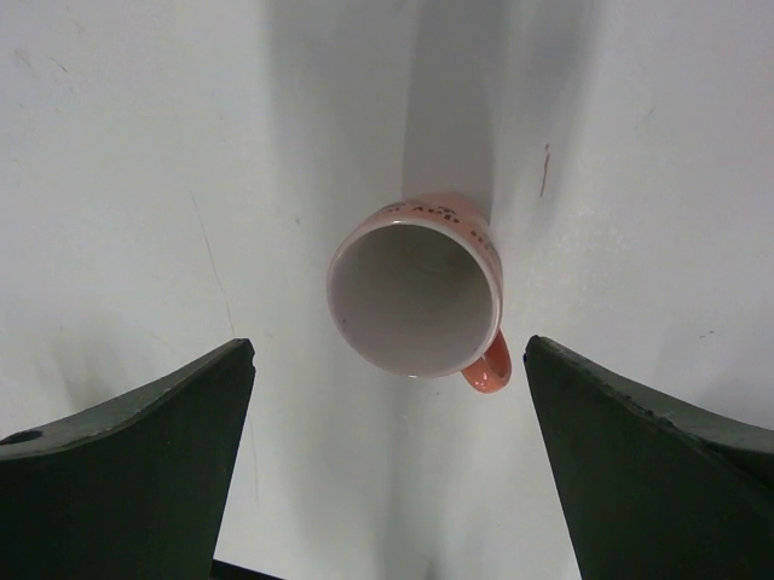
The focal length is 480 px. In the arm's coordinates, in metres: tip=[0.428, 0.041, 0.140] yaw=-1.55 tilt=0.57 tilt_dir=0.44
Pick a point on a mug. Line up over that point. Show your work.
Mug: at (415, 278)
Going straight down, the gripper lands at: (446, 248)
Error right in the image ≈ -0.013 m
Error up in the image ≈ -0.012 m
Image right, in the arm's axes = (cos(yaw), sin(yaw)) = (cos(-1.55), sin(-1.55)) = (0.021, -1.000)
Image up, in the arm's axes = (-sin(yaw), cos(yaw)) = (1.000, 0.021)
Move = error right × image right + error up × image up = -0.013 × (0.021, -1.000) + (-0.012) × (1.000, 0.021) = (-0.012, 0.013) m
New position = tip + move = (0.428, 0.041) + (-0.012, 0.013) = (0.416, 0.054) m
Length of the move = √((-0.012)² + 0.013²) = 0.018 m
Lined up before the move (within 0.02 m)? 0.018 < 0.02, so yes
